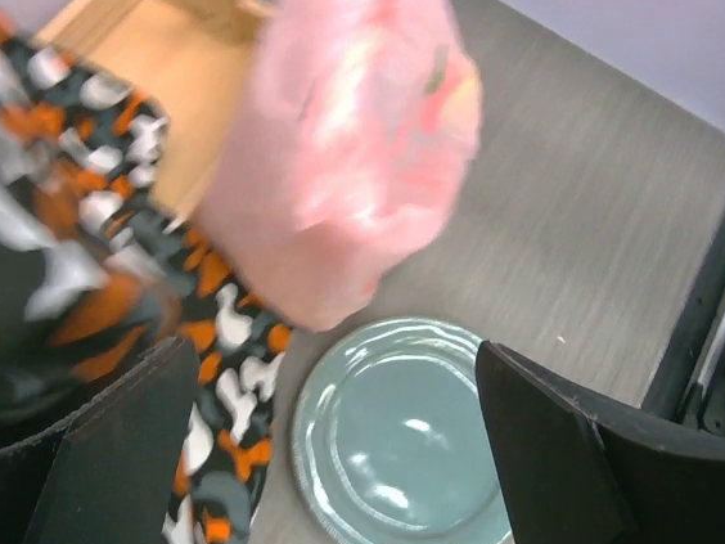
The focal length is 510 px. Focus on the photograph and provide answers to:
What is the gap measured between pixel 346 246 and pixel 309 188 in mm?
44

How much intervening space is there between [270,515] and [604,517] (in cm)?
39.4

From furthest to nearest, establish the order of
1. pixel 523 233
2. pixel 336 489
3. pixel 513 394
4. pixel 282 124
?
pixel 523 233, pixel 336 489, pixel 282 124, pixel 513 394

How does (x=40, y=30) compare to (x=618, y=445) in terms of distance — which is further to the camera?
(x=40, y=30)

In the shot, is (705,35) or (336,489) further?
(705,35)

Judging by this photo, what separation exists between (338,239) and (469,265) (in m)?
0.232

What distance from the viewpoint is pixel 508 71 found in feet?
2.017

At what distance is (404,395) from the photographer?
459mm

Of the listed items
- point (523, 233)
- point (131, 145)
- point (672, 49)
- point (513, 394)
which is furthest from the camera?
point (672, 49)

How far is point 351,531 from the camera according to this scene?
1.342 feet

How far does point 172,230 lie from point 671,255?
1.687ft

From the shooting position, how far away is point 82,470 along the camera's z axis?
0.081m

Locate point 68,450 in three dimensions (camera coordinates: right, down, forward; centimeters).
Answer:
(-4.6, 2.8, 7.7)

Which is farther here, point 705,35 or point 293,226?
point 705,35

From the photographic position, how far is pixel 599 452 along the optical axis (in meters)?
0.079

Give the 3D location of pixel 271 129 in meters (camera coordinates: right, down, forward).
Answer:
(-0.060, -0.094, 0.335)

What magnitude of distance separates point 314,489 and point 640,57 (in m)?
0.622

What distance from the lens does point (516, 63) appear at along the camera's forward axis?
62.0 cm

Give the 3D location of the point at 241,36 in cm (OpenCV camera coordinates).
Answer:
(-13.5, -26.1, 56.1)

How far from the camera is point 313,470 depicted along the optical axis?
0.423 metres

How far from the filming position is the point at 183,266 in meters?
0.427

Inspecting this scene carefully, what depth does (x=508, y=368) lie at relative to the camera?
0.122 metres

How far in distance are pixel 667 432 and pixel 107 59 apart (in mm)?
619
